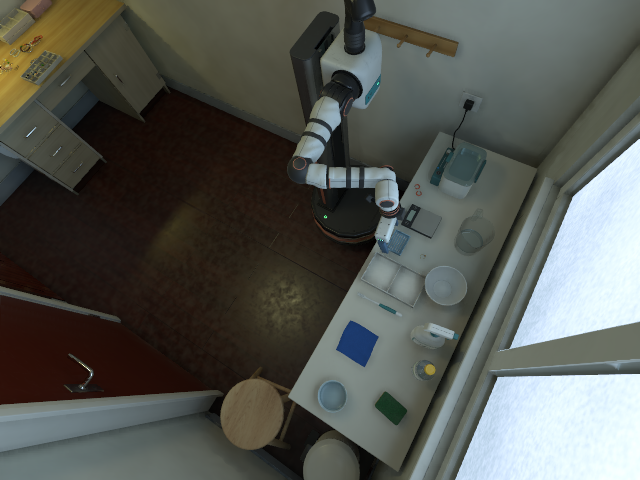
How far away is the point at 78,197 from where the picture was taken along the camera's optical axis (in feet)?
8.90

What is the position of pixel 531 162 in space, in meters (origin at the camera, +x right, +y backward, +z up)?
(0.961, -1.634, 0.352)

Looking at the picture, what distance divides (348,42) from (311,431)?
1.84 m

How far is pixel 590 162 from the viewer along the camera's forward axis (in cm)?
101.2

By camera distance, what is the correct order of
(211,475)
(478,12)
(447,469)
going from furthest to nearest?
(211,475) > (478,12) > (447,469)

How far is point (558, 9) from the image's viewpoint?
107.1cm

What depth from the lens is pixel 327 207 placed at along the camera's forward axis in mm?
2164

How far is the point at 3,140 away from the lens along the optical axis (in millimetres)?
2101

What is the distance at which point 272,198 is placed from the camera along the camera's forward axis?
252.7cm

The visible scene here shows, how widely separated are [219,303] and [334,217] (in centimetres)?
91.6

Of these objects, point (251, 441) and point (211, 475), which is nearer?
point (211, 475)

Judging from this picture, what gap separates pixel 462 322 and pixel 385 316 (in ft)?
0.92

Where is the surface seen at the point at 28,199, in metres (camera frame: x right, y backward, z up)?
(-2.237, -2.758, 0.311)

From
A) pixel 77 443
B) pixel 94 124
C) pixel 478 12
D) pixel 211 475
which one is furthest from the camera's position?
pixel 94 124

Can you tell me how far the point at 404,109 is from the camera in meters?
1.78

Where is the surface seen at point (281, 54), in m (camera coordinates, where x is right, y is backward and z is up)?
(-0.205, -1.918, 0.990)

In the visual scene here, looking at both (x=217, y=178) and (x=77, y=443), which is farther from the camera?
(x=217, y=178)

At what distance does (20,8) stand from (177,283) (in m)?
2.06

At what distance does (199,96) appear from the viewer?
113.02 inches

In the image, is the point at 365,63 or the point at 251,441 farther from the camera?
the point at 251,441

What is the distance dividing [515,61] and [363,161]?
3.958ft

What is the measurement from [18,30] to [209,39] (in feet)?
4.13

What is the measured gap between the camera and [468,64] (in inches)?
54.42
